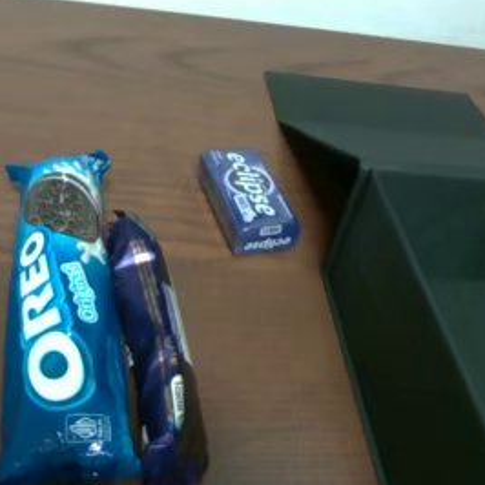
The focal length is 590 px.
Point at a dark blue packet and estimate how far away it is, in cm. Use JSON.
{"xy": [172, 431], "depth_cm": 22.3}
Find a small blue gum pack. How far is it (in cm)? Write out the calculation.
Position in the image: (250, 205)
Edges: (218, 214), (275, 186)
Apparent size = √((275 − 218)² + (214 − 186)²) = 64 px
Physical size ≈ 4.0 cm
Depth = focal length × physical size / apparent size = 590 × 4.0 / 64 = 36.9 cm
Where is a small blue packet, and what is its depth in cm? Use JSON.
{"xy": [68, 443], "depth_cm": 21.0}
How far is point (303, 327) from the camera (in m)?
0.312
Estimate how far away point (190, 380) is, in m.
0.248
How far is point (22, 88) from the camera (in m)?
0.443
